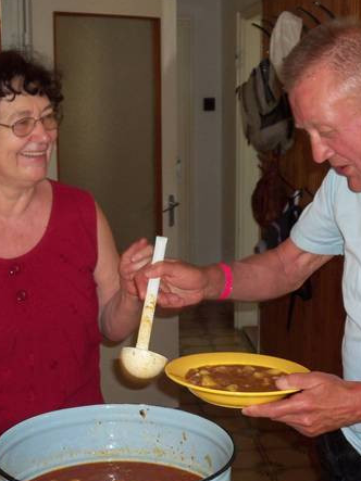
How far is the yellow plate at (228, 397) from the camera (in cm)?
138.7
